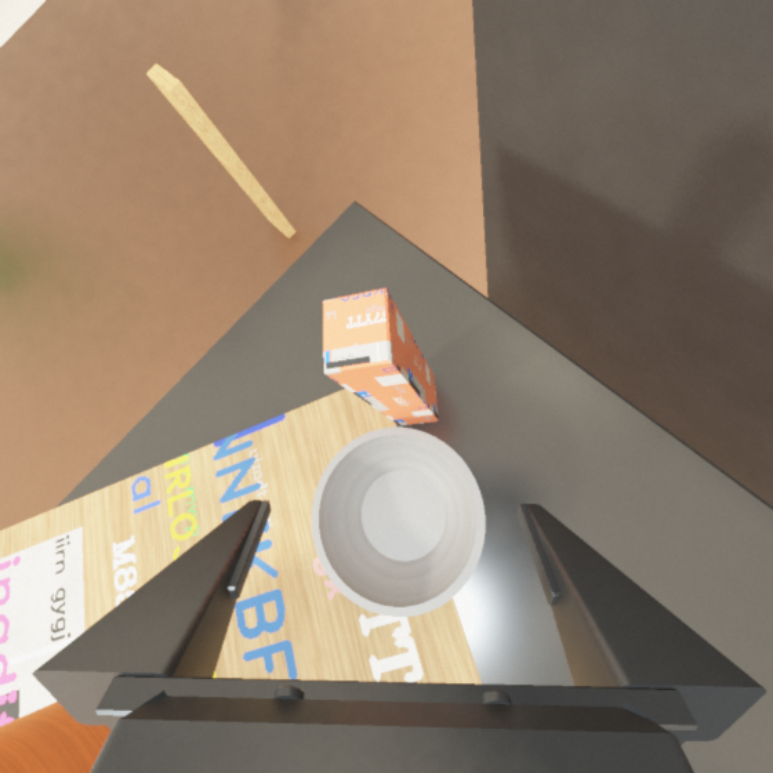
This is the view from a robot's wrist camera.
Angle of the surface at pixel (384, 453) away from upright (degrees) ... 43
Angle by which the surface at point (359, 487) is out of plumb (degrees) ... 49
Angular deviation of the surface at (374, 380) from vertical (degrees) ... 0
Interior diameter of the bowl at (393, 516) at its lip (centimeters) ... 7
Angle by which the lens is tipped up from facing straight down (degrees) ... 22
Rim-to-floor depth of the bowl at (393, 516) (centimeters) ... 2
